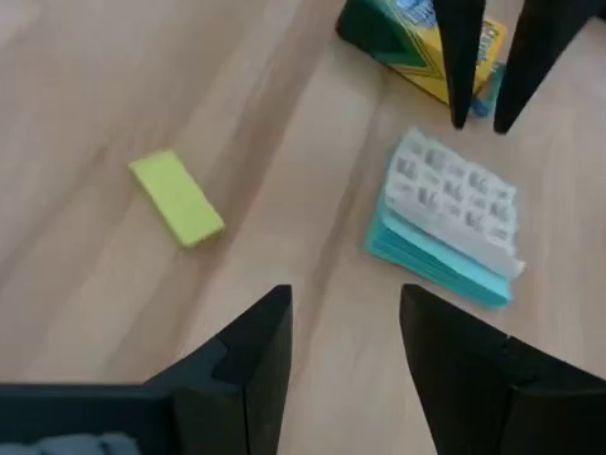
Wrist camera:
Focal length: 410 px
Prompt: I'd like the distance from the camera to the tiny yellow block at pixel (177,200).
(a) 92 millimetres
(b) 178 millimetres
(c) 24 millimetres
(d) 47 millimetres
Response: (b)

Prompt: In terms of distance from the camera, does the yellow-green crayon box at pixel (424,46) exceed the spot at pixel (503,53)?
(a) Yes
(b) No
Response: (b)

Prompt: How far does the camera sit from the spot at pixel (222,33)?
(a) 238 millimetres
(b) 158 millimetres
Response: (a)

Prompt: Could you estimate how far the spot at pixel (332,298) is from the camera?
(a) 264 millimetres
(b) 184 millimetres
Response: (b)

